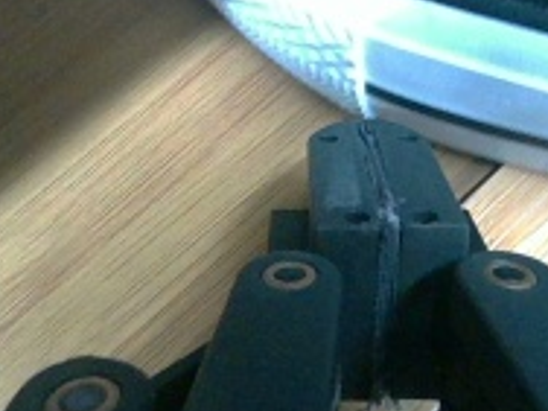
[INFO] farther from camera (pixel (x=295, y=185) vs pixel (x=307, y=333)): Pixel (x=295, y=185)
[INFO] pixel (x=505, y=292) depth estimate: 6.8 cm
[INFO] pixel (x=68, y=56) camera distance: 14.5 cm
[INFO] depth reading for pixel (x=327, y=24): 10.4 cm
